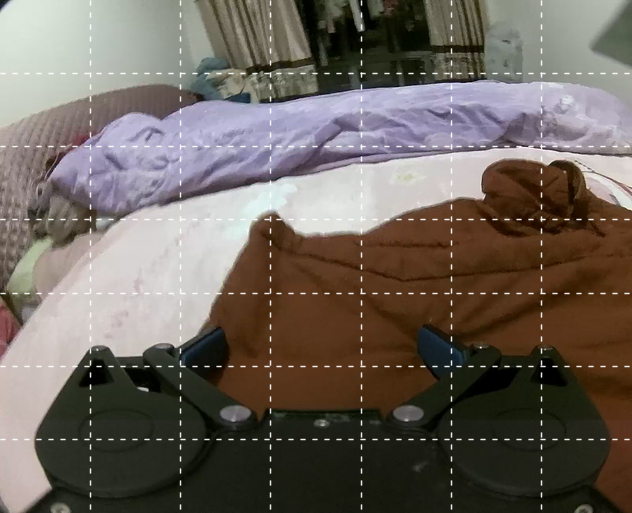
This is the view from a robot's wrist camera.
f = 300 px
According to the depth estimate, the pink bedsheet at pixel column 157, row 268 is 333 mm from the camera.
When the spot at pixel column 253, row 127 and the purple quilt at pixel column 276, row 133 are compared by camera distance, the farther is the spot at pixel column 253, row 127.
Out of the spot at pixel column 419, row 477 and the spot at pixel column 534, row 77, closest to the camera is the spot at pixel column 419, row 477.
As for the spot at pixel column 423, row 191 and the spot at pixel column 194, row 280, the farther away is the spot at pixel column 423, row 191.
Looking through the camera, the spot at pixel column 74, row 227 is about 584 mm away.
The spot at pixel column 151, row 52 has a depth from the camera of 1575 mm.
